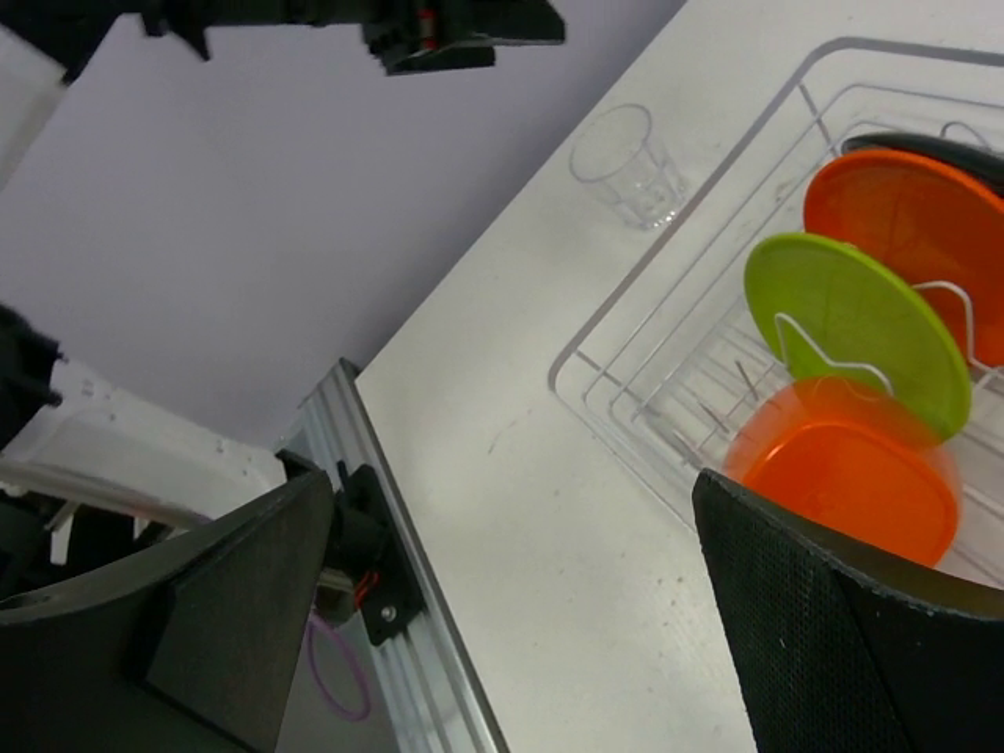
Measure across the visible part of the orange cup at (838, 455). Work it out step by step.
Actual size ~ 10.3 cm
Edges: (752, 419), (959, 505)
Apparent size = sqrt((959 - 752)**2 + (505 - 419)**2) = 224 px
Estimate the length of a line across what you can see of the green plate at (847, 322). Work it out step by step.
Actual size ~ 14.3 cm
Edges: (744, 281), (968, 373)
Apparent size = sqrt((968 - 744)**2 + (373 - 281)**2) = 242 px
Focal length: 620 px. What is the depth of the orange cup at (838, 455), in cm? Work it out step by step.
Distance from the camera = focal length * actual size / apparent size = 620 * 10.3 / 224 = 28.5 cm
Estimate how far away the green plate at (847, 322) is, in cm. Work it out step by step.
Distance from the camera = focal length * actual size / apparent size = 620 * 14.3 / 242 = 36.6 cm
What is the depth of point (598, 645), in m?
0.457
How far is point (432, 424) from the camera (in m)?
0.682
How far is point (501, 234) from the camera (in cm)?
74.3
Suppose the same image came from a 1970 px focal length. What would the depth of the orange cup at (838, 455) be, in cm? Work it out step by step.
Distance from the camera = focal length * actual size / apparent size = 1970 * 10.3 / 224 = 90.6 cm
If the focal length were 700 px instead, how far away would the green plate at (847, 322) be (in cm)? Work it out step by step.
Distance from the camera = focal length * actual size / apparent size = 700 * 14.3 / 242 = 41.4 cm
